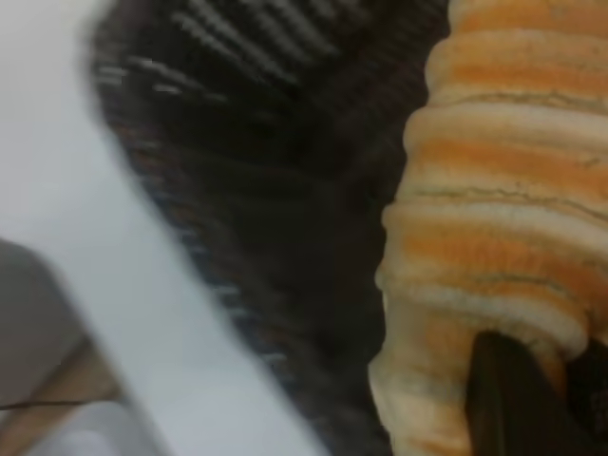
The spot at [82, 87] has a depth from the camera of 32cm.
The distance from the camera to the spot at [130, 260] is 29cm.
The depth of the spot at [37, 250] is 31cm.
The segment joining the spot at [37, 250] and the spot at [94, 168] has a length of 5cm.
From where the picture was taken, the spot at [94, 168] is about 31cm away.
